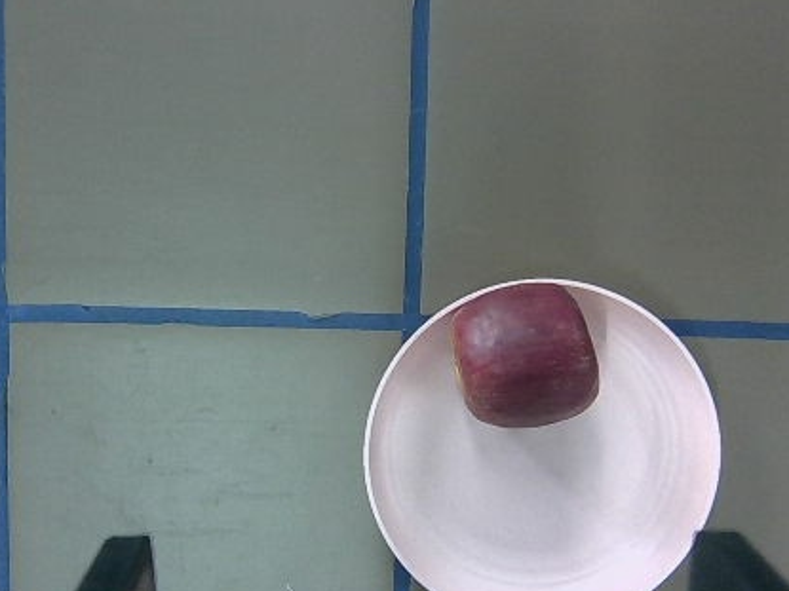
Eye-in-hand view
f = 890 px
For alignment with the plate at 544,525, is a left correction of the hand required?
no
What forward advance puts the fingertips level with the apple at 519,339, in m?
0.29 m
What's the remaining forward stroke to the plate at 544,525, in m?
0.34 m
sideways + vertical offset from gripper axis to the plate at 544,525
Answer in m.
right: 0.09 m, down: 0.14 m
